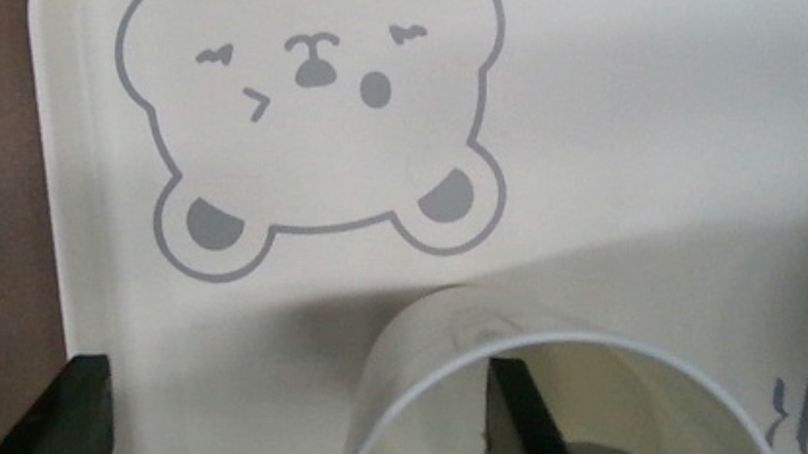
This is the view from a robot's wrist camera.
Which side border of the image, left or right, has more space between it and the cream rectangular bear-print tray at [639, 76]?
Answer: Left
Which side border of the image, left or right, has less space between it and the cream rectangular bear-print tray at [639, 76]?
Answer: Right
